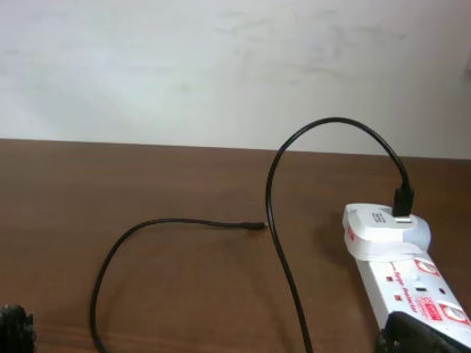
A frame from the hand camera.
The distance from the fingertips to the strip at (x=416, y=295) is 10.7 inches.
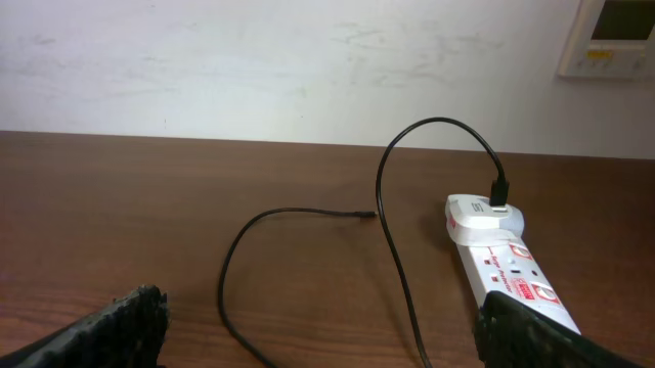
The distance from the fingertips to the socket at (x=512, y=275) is 10.7 inches.
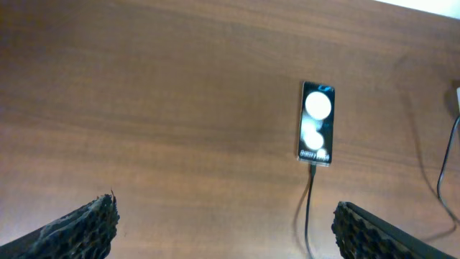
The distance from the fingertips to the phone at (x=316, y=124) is 16.2 inches.
